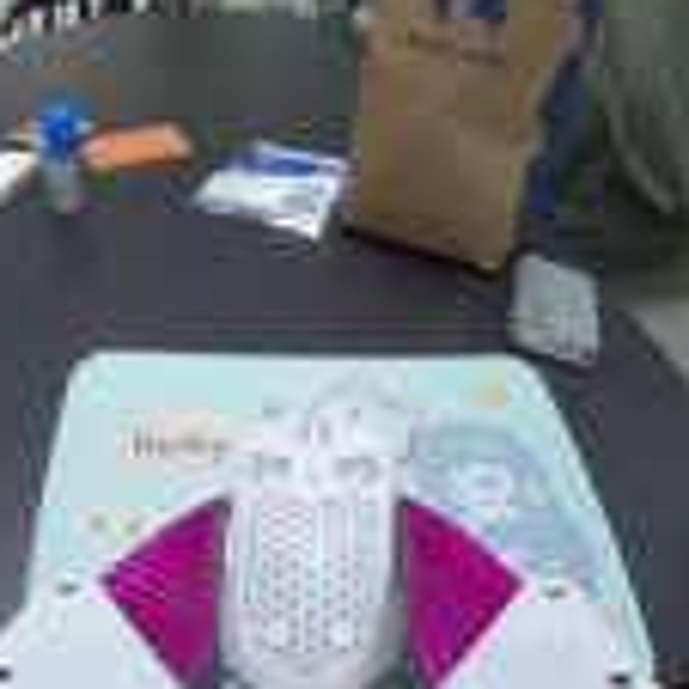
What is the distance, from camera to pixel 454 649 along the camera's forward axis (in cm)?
9.0

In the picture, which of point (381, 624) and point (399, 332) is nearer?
point (381, 624)

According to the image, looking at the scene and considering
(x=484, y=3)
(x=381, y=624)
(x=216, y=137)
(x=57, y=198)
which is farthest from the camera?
(x=216, y=137)

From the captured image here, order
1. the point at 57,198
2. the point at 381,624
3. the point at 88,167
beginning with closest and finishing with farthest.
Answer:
the point at 381,624
the point at 57,198
the point at 88,167

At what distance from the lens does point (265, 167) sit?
45.6 cm

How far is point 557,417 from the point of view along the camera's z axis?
0.950ft

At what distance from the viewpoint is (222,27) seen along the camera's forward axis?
0.939 meters

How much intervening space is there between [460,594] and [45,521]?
6.99 inches

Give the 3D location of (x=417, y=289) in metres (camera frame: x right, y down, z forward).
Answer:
(0.050, -0.037, 0.362)

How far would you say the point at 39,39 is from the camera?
0.808 meters

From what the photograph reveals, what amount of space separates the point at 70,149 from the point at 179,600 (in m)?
0.352

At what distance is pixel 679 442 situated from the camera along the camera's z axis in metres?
0.289

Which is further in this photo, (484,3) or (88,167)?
(88,167)

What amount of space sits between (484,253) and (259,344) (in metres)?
0.184

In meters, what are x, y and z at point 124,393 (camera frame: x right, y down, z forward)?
(-0.111, 0.026, 0.256)

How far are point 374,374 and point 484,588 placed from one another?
0.188m

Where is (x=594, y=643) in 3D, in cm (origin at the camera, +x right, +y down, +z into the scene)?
(5.0, 5.9, 8.4)

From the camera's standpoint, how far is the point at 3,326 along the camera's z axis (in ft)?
0.894

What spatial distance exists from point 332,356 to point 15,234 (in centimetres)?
25.5

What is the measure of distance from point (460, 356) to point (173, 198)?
256 millimetres

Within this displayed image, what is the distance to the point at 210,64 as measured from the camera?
2.325ft

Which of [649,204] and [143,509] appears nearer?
[143,509]

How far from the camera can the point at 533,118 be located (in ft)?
1.029
